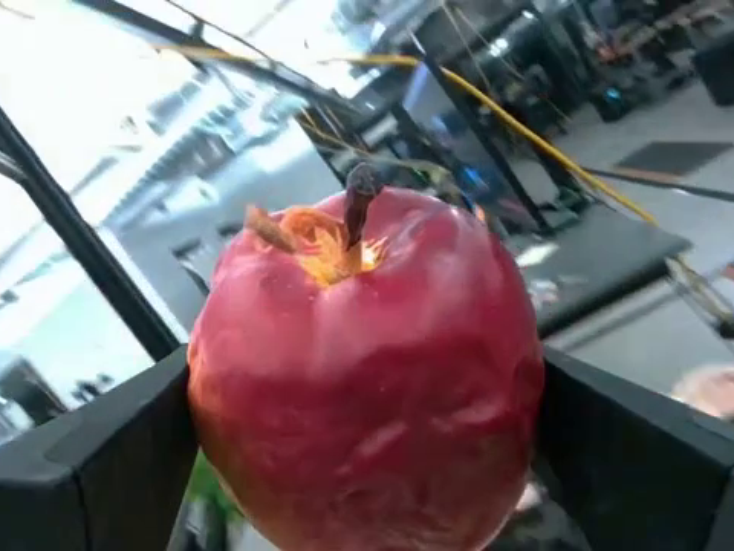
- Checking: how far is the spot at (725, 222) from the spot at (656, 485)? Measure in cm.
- About 287.3 centimetres
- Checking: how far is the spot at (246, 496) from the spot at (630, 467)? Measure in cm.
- About 6.2 centimetres
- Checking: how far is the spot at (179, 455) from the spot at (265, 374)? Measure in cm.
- About 2.5 centimetres
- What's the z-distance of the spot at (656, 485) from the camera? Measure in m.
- About 0.073 metres
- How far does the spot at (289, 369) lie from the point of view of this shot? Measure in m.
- About 0.077 metres
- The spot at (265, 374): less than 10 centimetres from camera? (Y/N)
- Y
